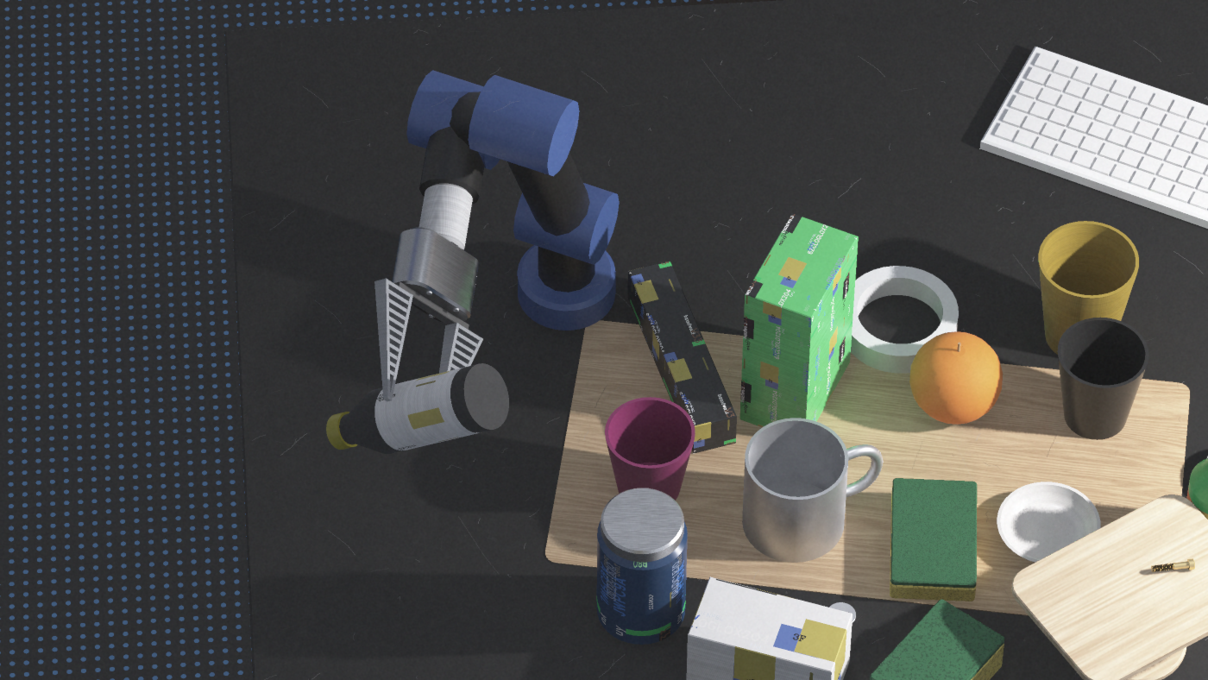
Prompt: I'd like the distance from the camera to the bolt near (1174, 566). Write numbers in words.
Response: Four hundred thirty-one centimetres

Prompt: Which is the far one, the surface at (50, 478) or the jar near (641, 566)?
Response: The surface at (50, 478)

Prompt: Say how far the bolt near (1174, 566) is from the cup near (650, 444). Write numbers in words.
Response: Forty-seven centimetres

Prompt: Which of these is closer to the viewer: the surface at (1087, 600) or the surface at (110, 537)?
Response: The surface at (1087, 600)

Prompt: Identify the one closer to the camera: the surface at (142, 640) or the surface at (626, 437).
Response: The surface at (626, 437)

